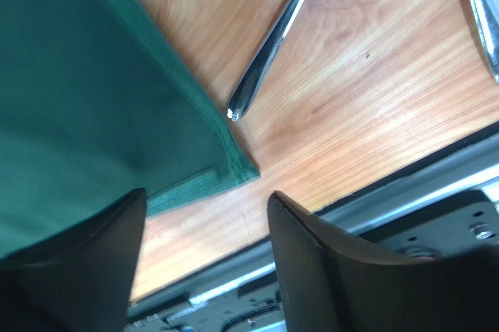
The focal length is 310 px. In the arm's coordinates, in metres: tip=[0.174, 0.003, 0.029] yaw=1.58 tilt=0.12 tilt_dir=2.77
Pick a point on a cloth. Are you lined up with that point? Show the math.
Cloth: at (63, 116)
Going straight down, the gripper lands at: (203, 166)
Gap right in the image ≈ -0.062 m
Gap up in the image ≈ 0.037 m
Image right, in the arm's axes = (cos(yaw), sin(yaw)) = (cos(1.58), sin(1.58)) = (-0.009, 1.000)
Image up, in the arm's axes = (-sin(yaw), cos(yaw)) = (-1.000, -0.009)
Move = gap right × image right + gap up × image up = -0.062 × (-0.009, 1.000) + 0.037 × (-1.000, -0.009) = (-0.036, -0.062) m
New position = tip + move = (0.174, 0.003) + (-0.036, -0.062) = (0.138, -0.059) m
Distance to move = √((-0.036)² + (-0.062)²) = 0.072 m
Lined up (within 0.02 m)? 0.072 ≥ 0.02, so no
